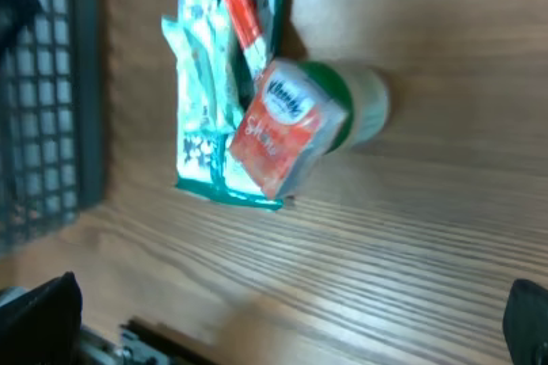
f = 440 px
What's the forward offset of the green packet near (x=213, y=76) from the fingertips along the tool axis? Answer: 12.6in
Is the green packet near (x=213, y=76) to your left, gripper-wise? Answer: Yes
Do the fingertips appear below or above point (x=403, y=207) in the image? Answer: Below
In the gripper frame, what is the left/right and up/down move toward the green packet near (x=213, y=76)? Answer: 2.9in left, 1.8in down
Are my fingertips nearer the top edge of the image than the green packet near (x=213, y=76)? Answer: No
